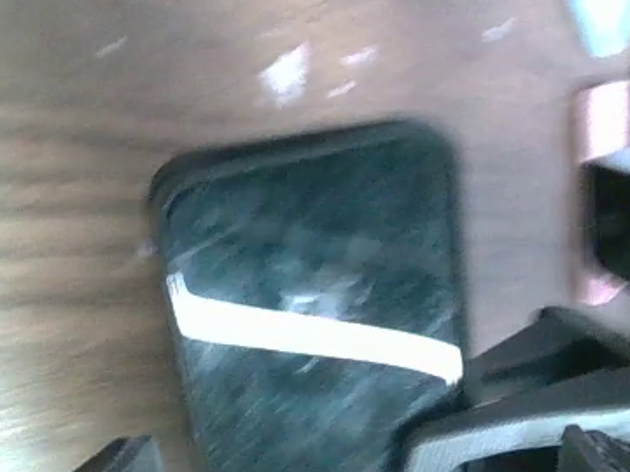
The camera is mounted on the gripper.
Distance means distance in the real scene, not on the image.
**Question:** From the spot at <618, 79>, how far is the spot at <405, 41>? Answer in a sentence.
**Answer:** From the spot at <618, 79> to the spot at <405, 41> it is 11.3 inches.

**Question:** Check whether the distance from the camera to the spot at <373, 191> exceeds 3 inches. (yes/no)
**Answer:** Yes.

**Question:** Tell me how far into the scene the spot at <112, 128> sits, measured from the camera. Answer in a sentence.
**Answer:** In camera coordinates, the spot at <112, 128> has a depth of 7.6 inches.

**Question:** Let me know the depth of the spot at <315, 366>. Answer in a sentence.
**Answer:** The distance from the camera to the spot at <315, 366> is 6.6 inches.

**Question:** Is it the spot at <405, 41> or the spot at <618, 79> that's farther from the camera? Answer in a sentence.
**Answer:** Of the spot at <405, 41> and the spot at <618, 79>, the one with the larger depth is the spot at <618, 79>.

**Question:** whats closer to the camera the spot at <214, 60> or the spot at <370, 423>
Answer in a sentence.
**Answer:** Of the two, the spot at <214, 60> and the spot at <370, 423>, the one nearest the camera is the spot at <370, 423>.

